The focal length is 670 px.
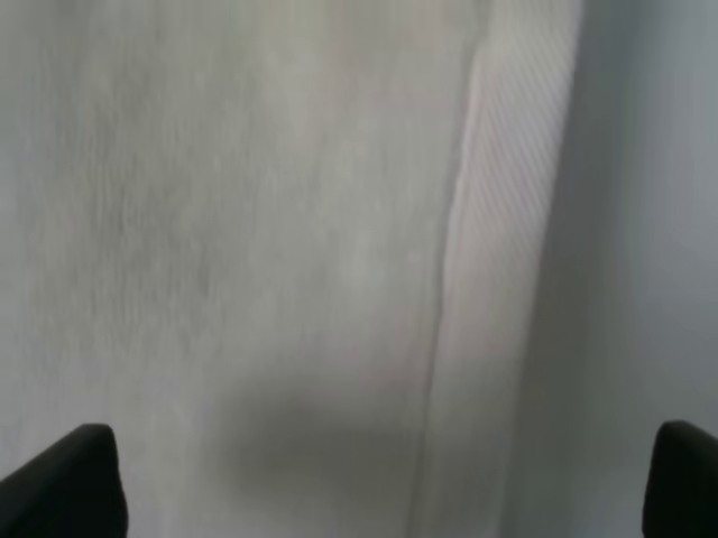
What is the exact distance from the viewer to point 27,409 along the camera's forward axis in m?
0.155

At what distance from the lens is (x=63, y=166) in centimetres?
14.1

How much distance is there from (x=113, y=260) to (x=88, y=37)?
0.148ft

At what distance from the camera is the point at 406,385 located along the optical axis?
0.503 ft

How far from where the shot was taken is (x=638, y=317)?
152 mm

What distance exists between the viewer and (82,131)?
139 mm

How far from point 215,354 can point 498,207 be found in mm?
70

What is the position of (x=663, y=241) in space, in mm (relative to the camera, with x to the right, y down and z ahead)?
(66, -7, 148)

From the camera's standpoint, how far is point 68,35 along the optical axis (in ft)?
0.440

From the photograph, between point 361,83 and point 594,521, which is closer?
point 361,83

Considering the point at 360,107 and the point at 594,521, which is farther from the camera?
the point at 594,521

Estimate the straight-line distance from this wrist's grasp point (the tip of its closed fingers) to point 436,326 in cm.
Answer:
3.8

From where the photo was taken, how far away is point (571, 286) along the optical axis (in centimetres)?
15.0

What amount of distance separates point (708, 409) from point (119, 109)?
147 mm

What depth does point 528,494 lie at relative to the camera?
0.538ft

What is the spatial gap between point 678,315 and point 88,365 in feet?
0.435

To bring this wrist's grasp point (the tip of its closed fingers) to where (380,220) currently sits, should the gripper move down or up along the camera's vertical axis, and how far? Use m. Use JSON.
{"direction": "up", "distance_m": 0.042}

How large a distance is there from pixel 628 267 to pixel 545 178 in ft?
0.094

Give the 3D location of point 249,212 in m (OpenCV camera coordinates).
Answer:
(-0.023, -0.013, 0.143)

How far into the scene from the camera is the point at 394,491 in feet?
0.529

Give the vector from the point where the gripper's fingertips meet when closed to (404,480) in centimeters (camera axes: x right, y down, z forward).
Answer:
(0.7, 1.8, 4.1)

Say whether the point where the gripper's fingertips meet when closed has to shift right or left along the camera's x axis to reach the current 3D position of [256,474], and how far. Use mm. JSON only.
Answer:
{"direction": "left", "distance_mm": 28}

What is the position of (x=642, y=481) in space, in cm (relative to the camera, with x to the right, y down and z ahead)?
(6.8, 5.0, 16.4)
